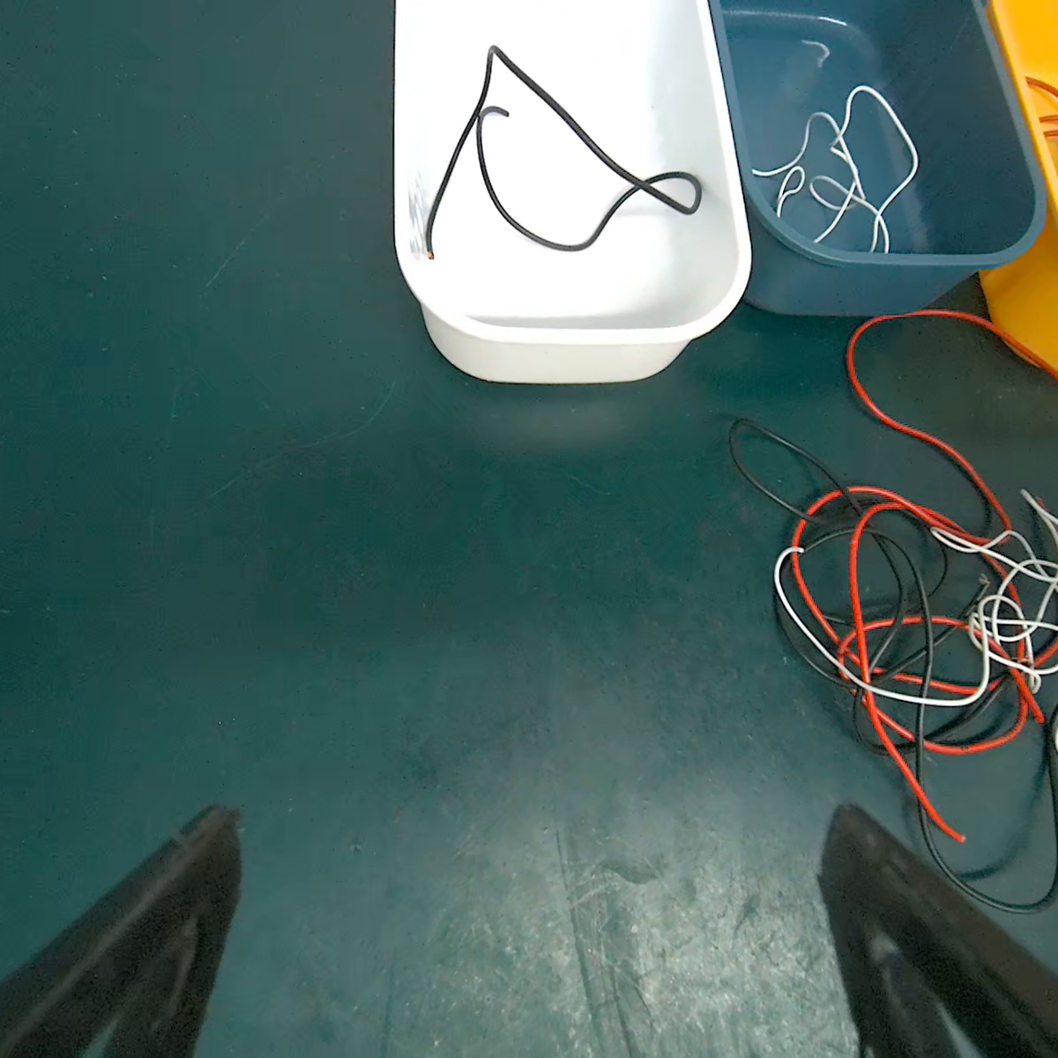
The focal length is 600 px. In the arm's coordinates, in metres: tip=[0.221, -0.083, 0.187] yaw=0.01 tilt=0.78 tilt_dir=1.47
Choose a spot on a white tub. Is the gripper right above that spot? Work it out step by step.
White tub: at (563, 299)
Spot straight below the gripper: (479, 760)
Error right in the image ≈ 0.044 m
Error up in the image ≈ 0.226 m
Image right, in the arm's axes = (cos(yaw), sin(yaw)) = (cos(0.01), sin(0.01)) = (1.000, 0.010)
Image up, in the arm's axes = (-sin(yaw), cos(yaw)) = (-0.010, 1.000)
Move = error right * image right + error up * image up = 0.044 * (1.000, 0.010) + 0.226 * (-0.010, 1.000) = (0.042, 0.226) m
New position = tip + move = (0.221, -0.083) + (0.042, 0.226) = (0.263, 0.143) m
Length of the move = sqrt(0.042^2 + 0.226^2) = 0.230 m
Lined up (within 0.02 m)? 0.230 >= 0.02, so no
